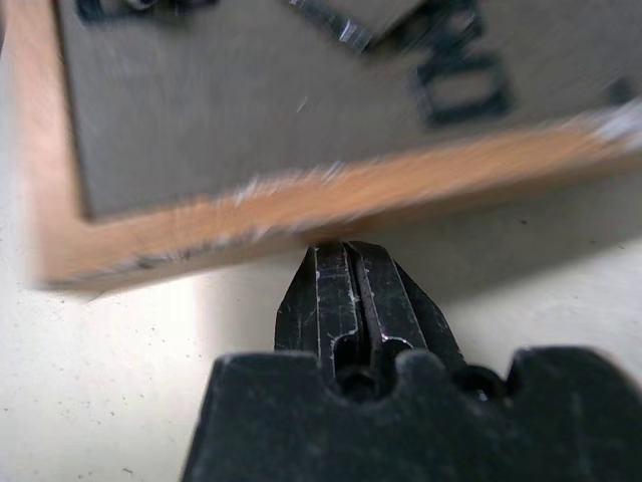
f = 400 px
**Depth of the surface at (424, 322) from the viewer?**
About 7.0 centimetres.

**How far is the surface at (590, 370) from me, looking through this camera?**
6.0 centimetres from the camera.

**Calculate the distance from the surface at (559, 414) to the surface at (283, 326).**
Somewhere around 4.6 centimetres.

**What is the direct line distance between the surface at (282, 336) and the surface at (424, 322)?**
Close to 2.6 centimetres.

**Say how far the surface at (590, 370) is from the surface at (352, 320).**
It comes to 3.8 centimetres.

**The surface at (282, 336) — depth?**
About 7.3 centimetres.

